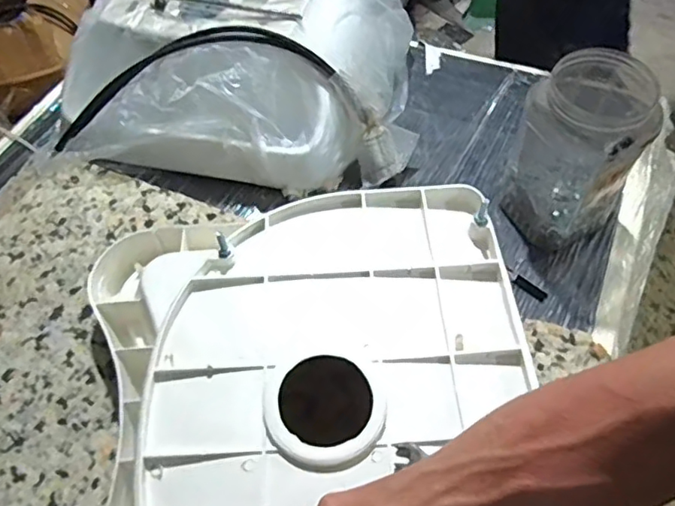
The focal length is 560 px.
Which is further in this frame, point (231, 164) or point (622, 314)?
point (231, 164)

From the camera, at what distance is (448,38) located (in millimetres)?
2007

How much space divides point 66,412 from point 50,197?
1.324ft

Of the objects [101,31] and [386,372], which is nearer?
[386,372]

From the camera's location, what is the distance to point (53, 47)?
5.647ft

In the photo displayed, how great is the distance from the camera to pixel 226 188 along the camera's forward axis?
1.05 metres

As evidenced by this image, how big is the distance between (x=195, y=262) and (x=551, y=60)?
3.083 ft

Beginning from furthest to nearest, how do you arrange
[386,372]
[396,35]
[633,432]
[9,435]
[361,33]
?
[396,35] > [361,33] > [9,435] > [386,372] > [633,432]

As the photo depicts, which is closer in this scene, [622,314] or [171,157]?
[622,314]

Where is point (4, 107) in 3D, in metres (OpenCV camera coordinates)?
(-1.043, -0.456, 1.764)

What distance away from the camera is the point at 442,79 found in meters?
1.16

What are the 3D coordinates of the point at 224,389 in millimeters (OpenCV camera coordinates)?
(-107, 129, 532)

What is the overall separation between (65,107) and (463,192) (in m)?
0.77

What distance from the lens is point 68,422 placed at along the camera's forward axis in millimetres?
756

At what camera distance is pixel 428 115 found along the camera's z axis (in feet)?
3.66

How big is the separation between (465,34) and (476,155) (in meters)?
1.15

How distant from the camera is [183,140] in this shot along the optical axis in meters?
0.98

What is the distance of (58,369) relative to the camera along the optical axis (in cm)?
79.7

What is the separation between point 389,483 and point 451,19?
2.07m

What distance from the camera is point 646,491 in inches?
11.47

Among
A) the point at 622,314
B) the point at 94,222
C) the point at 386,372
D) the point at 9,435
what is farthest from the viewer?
the point at 94,222

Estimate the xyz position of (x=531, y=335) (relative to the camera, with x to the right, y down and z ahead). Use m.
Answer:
(0.265, 0.112, 0.768)

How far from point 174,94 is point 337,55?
0.28 meters
